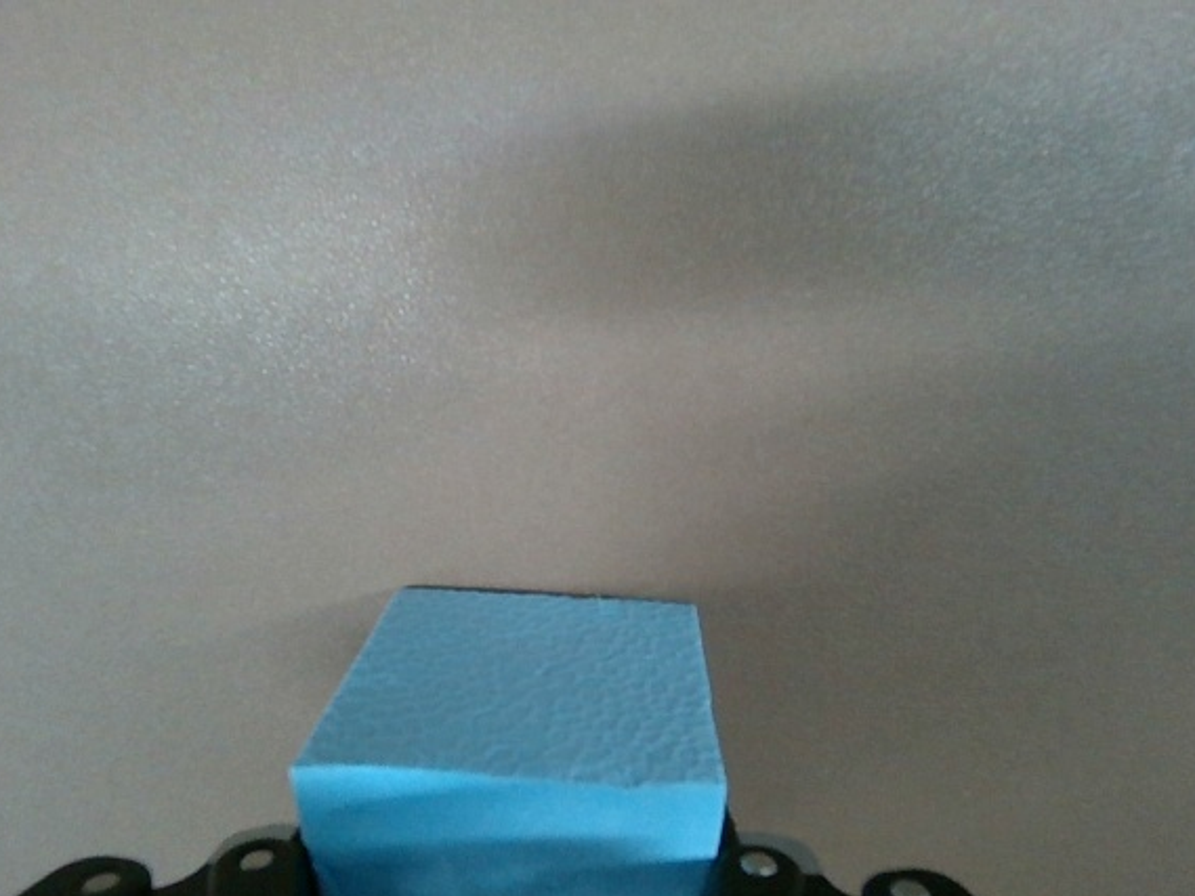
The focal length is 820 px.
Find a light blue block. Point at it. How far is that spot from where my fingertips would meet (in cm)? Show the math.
Where the fingertips would meet: at (530, 820), depth ≈ 16.4 cm
Light blue block: at (507, 777), depth ≈ 10.8 cm
Forward = object depth - fingertip depth = 10.8 - 16.4 = -5.6 cm
Right of the fingertips ≈ 0.0 cm
Down from the fingertips ≈ -2.7 cm
Total distance = sqrt(forward^2 + right^2 + down^2) = sqrt((-5.6)^2 + 0.0^2 + (-2.7)^2) = 6.2 cm
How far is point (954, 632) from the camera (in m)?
0.16
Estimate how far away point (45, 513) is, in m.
0.16
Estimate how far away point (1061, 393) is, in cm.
14.2
